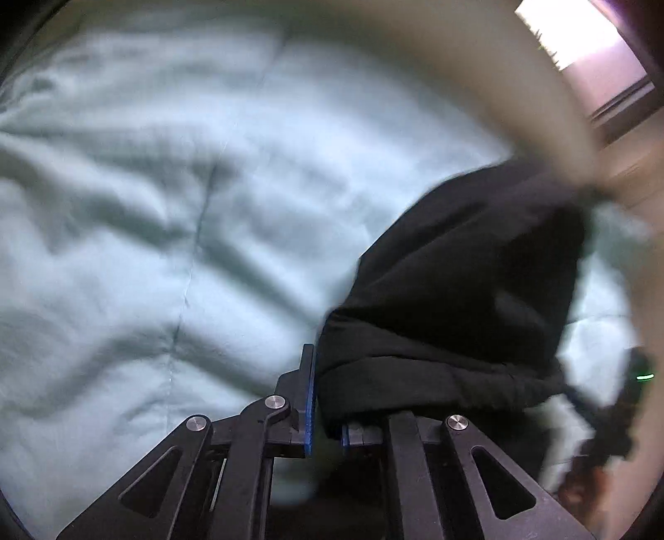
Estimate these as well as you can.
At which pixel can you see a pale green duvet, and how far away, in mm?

x=166, y=208, 90 millimeters

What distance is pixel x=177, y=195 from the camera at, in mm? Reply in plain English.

That's 92 millimeters.

